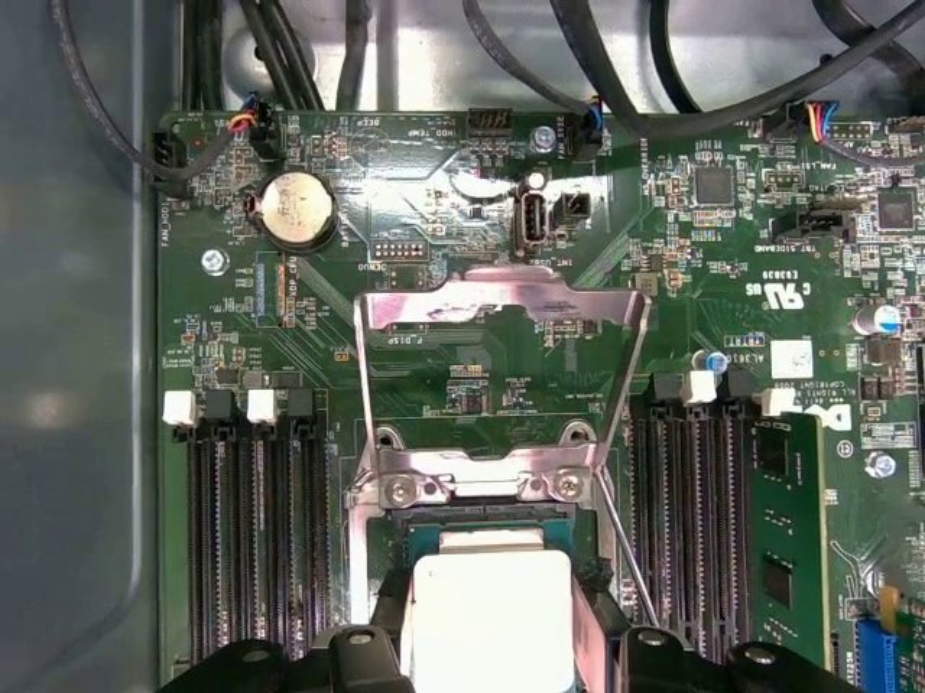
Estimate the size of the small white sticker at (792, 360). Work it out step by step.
Actual span ≈ 1.1 cm
Opposite edges: (792, 341), (792, 378)
Apparent span = 378 - 341 = 37 px
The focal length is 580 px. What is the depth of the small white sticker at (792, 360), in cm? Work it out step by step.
Distance from the camera = focal length · actual span / apparent span = 580 · 1.1 / 37 = 17.2 cm
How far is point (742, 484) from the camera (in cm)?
16.4
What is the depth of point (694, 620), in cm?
16.5
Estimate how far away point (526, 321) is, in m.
0.168
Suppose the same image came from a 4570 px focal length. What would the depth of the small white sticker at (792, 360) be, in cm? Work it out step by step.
Distance from the camera = focal length · actual span / apparent span = 4570 · 1.1 / 37 = 135.9 cm
